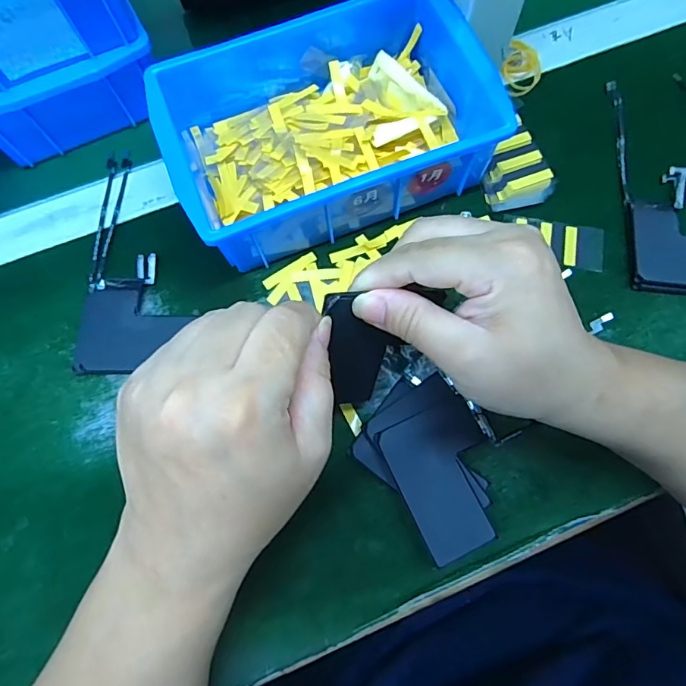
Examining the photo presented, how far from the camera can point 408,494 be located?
0.259 meters

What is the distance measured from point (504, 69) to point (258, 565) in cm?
38.6

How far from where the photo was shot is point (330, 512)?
27.4 cm

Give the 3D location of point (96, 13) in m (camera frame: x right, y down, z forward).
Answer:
(-0.147, -0.197, 0.278)

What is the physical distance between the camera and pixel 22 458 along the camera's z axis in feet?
0.944

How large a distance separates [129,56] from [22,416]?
0.787 ft

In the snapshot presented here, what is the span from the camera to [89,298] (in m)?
0.311

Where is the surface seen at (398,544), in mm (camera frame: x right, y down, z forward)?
(31, 112, 264)

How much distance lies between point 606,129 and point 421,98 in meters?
0.143

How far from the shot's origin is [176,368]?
0.532ft

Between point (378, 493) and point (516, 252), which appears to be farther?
point (378, 493)

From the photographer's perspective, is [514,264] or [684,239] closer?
[514,264]

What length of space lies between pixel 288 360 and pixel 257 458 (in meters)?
0.034

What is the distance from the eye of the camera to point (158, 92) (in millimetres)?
287

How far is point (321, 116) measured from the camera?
0.318 metres

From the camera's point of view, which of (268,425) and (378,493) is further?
(378,493)

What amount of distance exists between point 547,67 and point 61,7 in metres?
0.336

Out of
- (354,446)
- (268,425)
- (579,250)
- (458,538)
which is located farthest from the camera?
(579,250)

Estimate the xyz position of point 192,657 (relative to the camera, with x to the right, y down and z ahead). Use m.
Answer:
(-0.057, 0.120, 0.184)

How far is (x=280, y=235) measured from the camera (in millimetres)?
327

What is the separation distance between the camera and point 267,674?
25.1 centimetres

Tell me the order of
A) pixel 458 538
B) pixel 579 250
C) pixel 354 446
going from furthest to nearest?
1. pixel 579 250
2. pixel 354 446
3. pixel 458 538

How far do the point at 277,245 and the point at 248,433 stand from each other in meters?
0.197
